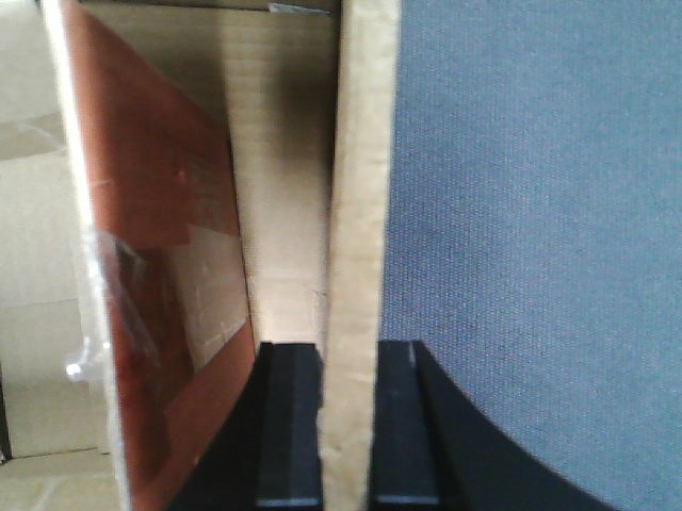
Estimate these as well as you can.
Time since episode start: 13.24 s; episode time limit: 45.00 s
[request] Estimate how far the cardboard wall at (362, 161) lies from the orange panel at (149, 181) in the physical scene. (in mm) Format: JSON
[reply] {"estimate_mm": 80}
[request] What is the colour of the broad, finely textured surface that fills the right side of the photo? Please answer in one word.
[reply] Blue
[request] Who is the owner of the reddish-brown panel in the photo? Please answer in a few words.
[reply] The photo cannot show that.
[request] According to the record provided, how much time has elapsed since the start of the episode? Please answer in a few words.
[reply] 13.24 s
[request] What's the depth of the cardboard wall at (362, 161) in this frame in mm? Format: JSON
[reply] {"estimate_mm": 75}
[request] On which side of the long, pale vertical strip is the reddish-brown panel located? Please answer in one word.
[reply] Left
